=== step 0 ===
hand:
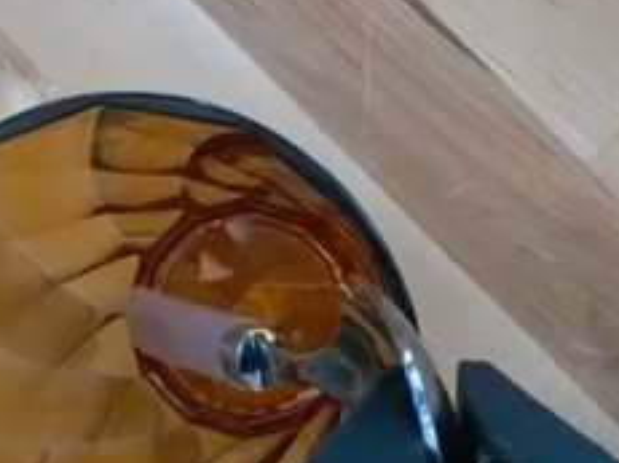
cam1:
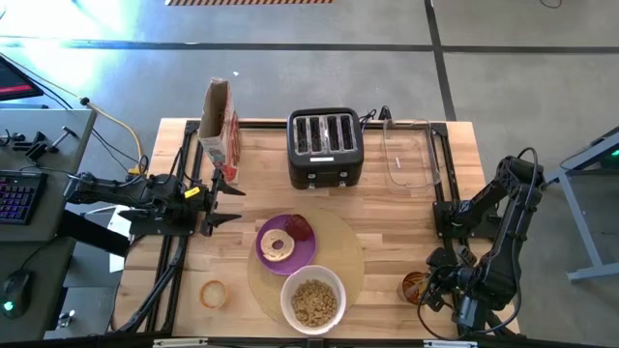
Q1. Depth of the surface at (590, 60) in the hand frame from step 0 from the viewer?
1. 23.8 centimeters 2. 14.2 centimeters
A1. 1

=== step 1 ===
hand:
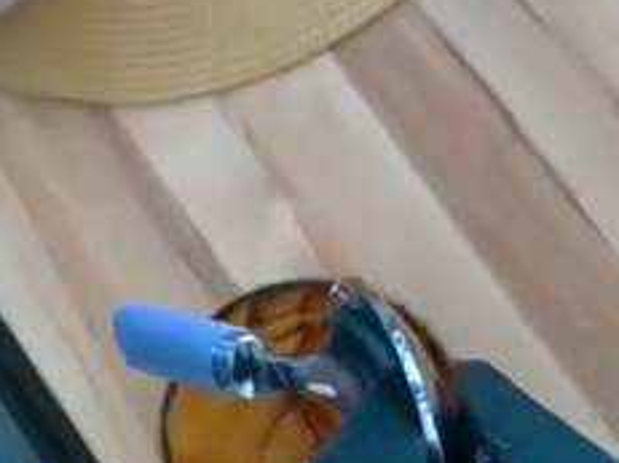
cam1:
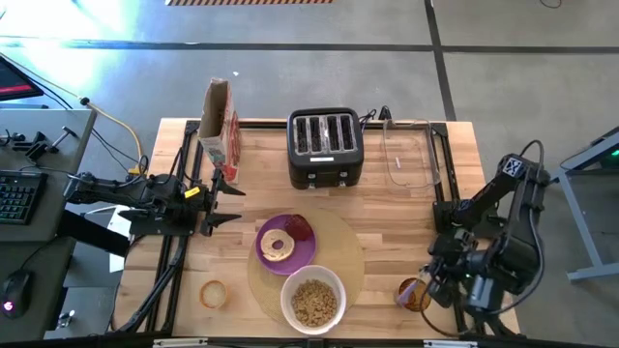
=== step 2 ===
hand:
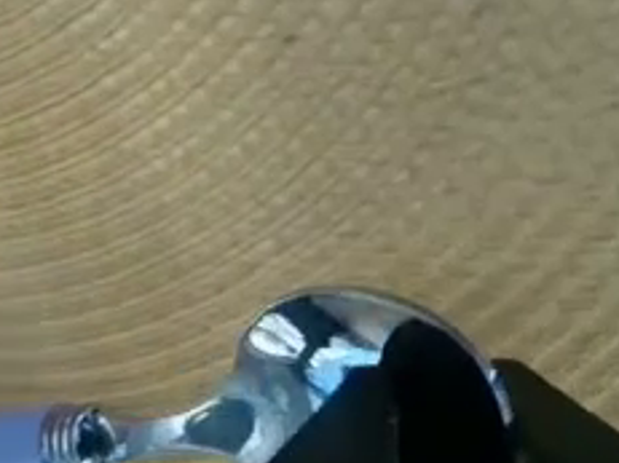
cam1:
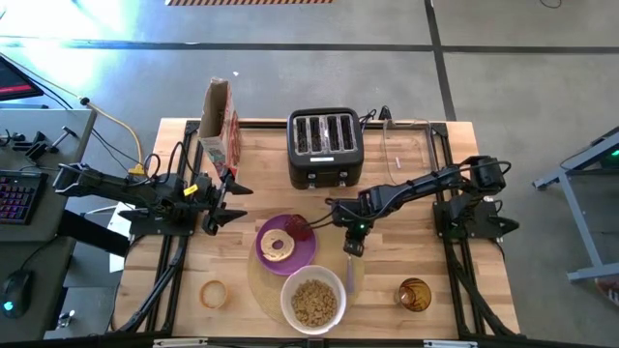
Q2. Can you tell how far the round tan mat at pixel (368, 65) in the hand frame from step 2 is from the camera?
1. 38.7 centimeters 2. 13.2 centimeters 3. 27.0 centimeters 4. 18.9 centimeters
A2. 2

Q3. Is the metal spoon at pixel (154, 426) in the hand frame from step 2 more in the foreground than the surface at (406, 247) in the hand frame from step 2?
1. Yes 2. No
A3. 2

